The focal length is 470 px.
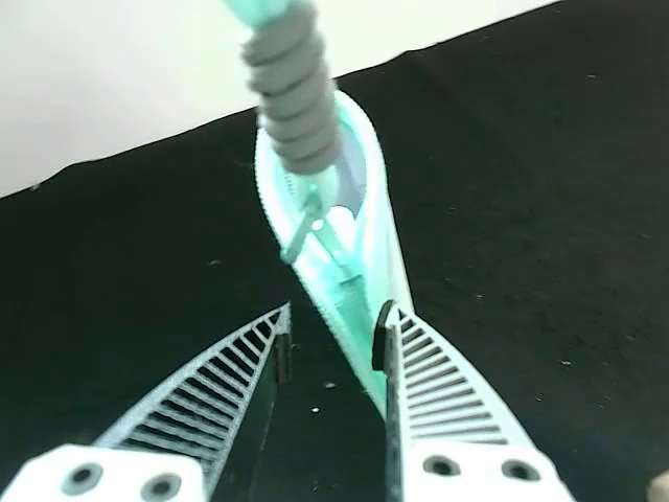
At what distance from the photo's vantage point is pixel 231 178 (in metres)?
0.44

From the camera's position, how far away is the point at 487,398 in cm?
9.0

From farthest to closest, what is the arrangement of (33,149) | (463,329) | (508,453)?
1. (33,149)
2. (463,329)
3. (508,453)

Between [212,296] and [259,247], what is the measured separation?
0.06m

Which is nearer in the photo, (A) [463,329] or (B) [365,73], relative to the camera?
(A) [463,329]

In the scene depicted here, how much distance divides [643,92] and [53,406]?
59.7 centimetres

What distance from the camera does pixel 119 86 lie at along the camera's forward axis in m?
0.50

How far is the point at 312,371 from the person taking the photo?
13.46 inches

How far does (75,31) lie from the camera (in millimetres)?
439

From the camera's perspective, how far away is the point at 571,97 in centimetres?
48.4

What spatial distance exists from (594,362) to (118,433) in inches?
13.27

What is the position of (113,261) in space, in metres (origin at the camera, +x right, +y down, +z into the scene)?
(-0.175, 0.013, 0.396)

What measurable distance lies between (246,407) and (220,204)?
34.5 cm

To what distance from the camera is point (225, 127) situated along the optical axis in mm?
482

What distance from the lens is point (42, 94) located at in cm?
47.5

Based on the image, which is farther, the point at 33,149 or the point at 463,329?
the point at 33,149

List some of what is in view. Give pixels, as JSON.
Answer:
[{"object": "pouch", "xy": [361, 272]}]

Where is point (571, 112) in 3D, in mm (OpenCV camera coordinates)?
(245, -132, 473)
